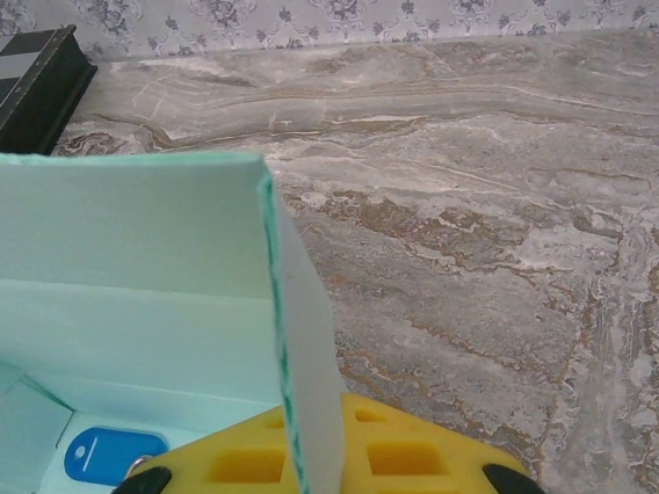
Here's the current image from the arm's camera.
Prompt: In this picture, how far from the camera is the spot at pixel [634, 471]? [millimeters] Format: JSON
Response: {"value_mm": 181}

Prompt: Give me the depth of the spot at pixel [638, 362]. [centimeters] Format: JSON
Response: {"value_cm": 20.8}

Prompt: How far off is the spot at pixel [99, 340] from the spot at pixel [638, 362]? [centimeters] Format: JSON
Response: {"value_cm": 22.5}

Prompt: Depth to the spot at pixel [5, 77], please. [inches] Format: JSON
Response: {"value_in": 14.1}

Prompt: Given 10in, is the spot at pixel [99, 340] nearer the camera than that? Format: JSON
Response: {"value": true}

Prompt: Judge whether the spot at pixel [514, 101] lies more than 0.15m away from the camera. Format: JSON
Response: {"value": true}

